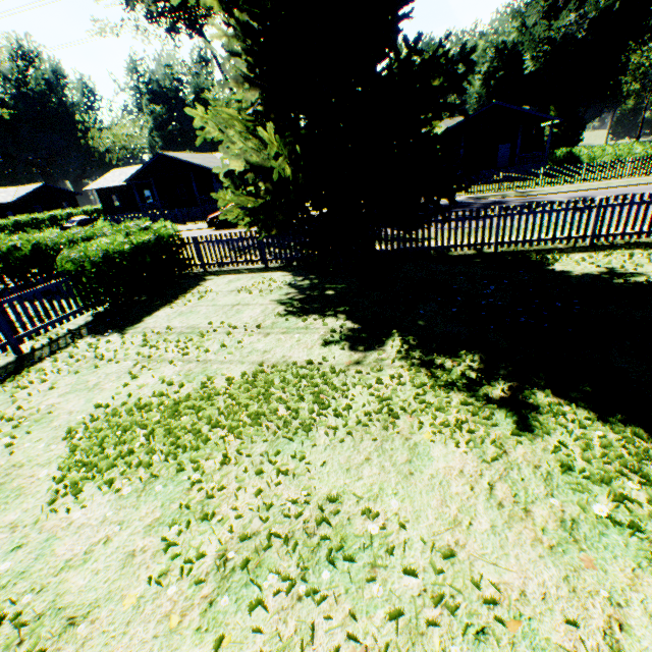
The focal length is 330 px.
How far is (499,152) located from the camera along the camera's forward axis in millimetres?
35344

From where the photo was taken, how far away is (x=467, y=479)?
3.13 m

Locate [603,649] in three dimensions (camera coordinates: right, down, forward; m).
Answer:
(1.69, 1.97, 1.98)

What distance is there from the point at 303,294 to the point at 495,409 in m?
5.59

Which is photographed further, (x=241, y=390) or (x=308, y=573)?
(x=241, y=390)

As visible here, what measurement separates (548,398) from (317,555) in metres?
3.23

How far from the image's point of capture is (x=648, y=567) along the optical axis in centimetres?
232

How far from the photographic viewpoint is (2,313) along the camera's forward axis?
6.93 metres

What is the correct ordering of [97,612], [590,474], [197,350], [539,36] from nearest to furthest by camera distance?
[97,612] → [590,474] → [197,350] → [539,36]

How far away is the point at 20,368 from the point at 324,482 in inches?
275

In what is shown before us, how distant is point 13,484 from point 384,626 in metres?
4.31

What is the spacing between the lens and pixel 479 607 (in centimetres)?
224

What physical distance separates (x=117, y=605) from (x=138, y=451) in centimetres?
169

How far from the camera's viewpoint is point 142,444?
13.3 feet

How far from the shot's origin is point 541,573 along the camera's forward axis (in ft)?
7.79

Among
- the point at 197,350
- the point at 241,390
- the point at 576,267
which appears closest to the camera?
the point at 241,390

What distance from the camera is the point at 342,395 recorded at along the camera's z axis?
176 inches

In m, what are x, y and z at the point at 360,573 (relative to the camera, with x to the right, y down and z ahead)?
(0.26, 1.91, 2.52)

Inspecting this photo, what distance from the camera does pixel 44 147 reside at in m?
77.4

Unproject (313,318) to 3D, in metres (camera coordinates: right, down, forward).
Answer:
(-0.27, -0.16, 6.94)

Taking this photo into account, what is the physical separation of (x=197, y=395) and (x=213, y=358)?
3.89ft

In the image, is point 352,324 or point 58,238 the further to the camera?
point 58,238

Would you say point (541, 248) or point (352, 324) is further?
point (541, 248)
